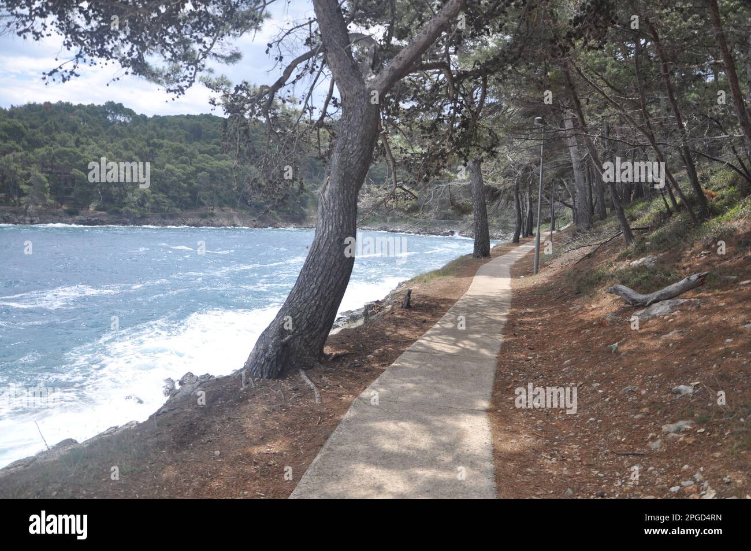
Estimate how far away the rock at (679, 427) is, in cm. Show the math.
Edges: (661, 431), (692, 422)
Physical size ≈ 29.6 cm
Size in the image = √((692 - 661)² + (431 - 422)²) = 32 px
Focal length ≈ 530 px
Depth = focal length × physical size / size in the image = 530 × 29.6 / 32 = 490.2 cm
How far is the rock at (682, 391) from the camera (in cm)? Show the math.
Edges: (671, 390), (694, 390)
Physical size ≈ 23.3 cm
Size in the image = 694 - 671 = 23 px
Depth = focal length × physical size / size in the image = 530 × 23.3 / 23 = 536.9 cm
